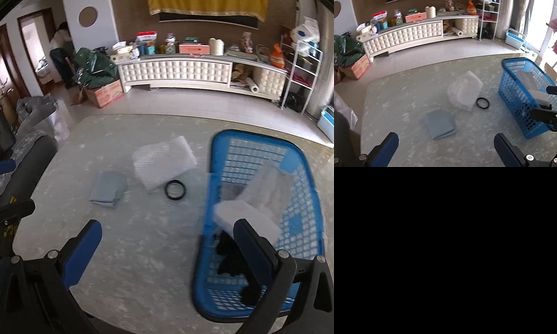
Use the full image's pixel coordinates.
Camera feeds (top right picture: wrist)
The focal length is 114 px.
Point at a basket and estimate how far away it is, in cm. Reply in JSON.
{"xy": [514, 94], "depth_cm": 28.0}
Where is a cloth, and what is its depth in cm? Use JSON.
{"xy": [440, 125], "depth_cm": 31.0}
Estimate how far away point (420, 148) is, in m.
0.277
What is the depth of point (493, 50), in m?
1.377
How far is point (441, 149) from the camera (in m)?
0.275
